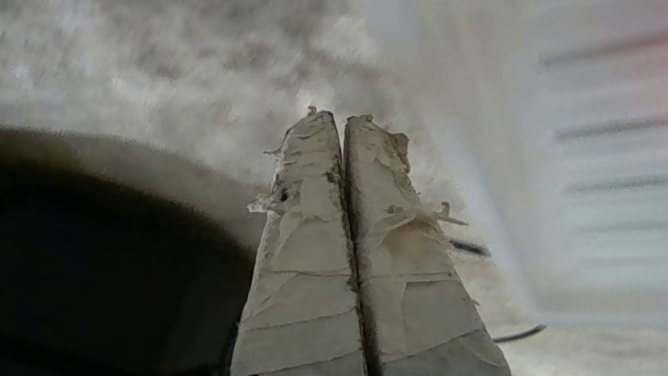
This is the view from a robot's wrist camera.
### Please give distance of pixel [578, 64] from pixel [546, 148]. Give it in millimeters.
72 millimeters

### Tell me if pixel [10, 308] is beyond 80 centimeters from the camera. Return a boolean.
false

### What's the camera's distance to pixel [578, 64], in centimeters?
25.1 centimeters

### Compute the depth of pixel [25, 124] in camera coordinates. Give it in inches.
15.4 inches

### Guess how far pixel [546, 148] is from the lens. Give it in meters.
0.313 meters

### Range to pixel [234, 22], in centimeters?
26.0 centimeters

